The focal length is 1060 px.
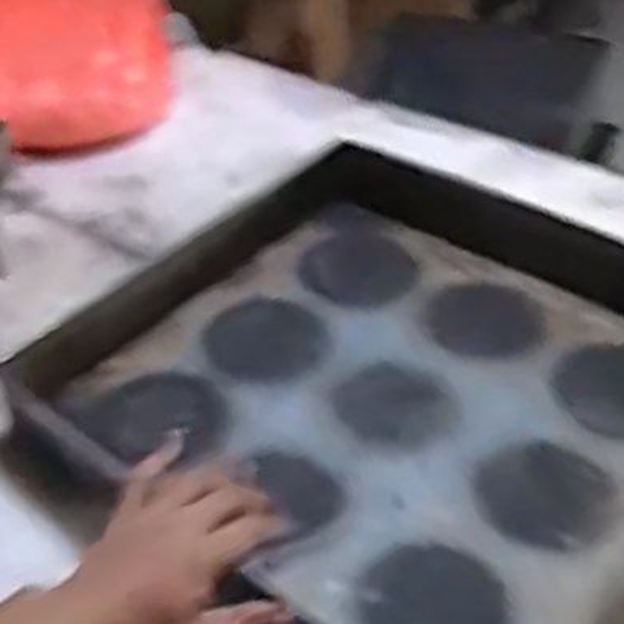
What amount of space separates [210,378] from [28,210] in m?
0.300

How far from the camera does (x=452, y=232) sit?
90.5cm

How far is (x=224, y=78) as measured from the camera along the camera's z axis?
3.793 feet

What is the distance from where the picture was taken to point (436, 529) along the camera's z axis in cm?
69.8

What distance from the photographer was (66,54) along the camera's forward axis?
108.4 cm

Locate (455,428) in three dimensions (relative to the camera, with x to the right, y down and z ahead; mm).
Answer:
(99, 80, 760)

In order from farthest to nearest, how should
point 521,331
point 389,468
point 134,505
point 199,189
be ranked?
point 199,189 → point 521,331 → point 389,468 → point 134,505

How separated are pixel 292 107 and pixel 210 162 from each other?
0.345 feet

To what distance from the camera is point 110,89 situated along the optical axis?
41.24 inches

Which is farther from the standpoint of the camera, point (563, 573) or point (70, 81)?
point (70, 81)

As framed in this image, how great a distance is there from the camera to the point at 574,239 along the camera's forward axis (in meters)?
0.868

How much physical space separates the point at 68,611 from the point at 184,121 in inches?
26.17

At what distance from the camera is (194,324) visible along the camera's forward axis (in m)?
0.848

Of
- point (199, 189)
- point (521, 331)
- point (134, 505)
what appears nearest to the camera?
point (134, 505)

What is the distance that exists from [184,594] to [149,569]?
2.3 centimetres

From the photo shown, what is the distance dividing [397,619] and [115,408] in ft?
0.878

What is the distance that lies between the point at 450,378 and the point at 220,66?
0.546m

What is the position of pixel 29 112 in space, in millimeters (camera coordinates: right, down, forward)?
(-290, -205, 1054)

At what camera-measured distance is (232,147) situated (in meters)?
1.078

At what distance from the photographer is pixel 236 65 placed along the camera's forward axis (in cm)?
118.0

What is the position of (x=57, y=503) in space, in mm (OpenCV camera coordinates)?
(-172, 128, 714)

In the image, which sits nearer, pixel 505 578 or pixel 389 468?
pixel 505 578
